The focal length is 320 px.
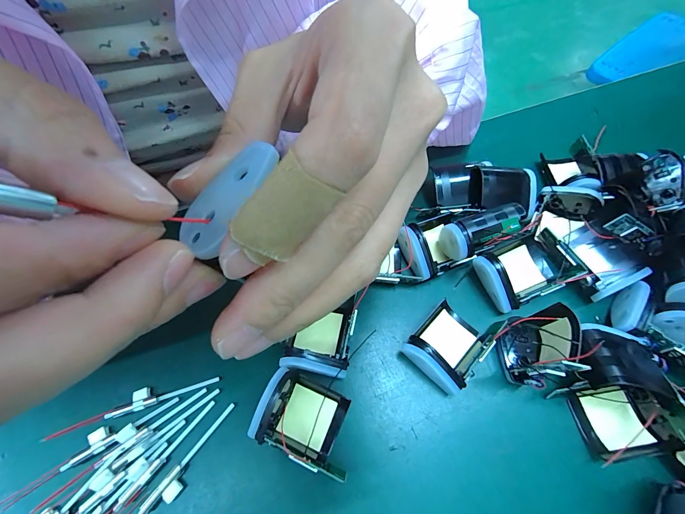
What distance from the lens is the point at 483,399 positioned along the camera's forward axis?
17.3cm

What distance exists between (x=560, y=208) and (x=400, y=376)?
15.8 centimetres

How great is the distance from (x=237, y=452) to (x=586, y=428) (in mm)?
183

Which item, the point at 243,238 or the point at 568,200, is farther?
the point at 568,200

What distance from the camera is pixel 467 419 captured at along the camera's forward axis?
0.557 ft

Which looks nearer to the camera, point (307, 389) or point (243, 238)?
point (243, 238)

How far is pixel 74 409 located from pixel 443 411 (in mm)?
204

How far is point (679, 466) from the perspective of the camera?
151mm

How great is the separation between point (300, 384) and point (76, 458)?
0.383 feet

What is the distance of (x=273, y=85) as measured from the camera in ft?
0.335

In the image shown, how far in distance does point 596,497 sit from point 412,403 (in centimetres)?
9.8

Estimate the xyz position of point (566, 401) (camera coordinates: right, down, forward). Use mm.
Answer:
(121, 79, 171)

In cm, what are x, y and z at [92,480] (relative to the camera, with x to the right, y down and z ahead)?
(-12.1, 10.8, 15.3)

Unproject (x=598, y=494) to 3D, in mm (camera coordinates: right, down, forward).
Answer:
(127, 118, 157)

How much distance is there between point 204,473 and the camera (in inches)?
6.30

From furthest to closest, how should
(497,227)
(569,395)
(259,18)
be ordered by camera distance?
(497,227), (569,395), (259,18)

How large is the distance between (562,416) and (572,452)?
0.017 metres

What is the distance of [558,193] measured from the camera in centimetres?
21.3

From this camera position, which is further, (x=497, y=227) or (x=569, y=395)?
(x=497, y=227)

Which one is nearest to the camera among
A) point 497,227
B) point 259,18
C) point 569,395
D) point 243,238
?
point 243,238

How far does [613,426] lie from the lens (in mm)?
166

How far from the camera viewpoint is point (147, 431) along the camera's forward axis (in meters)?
0.166

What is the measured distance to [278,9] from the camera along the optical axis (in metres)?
0.150
